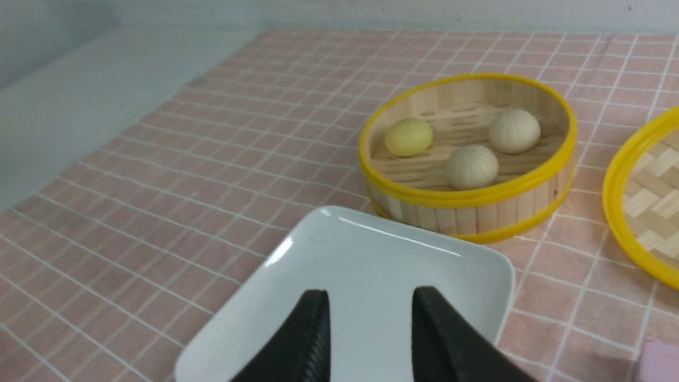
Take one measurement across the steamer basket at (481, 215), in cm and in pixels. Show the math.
Physical size ≈ 21.0 cm
Opposite edges: (359, 158), (572, 158)
Size in pixels = 572 - 359 = 213 px
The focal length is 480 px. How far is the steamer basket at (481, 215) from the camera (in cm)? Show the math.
Depth = focal length · physical size / size in pixels = 480 · 21.0 / 213 = 47.3 cm
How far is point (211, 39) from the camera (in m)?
1.13
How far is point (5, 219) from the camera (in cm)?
71.9
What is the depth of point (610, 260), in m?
0.42
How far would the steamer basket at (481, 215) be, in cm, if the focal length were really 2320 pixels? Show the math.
Depth = focal length · physical size / size in pixels = 2320 · 21.0 / 213 = 228.7 cm
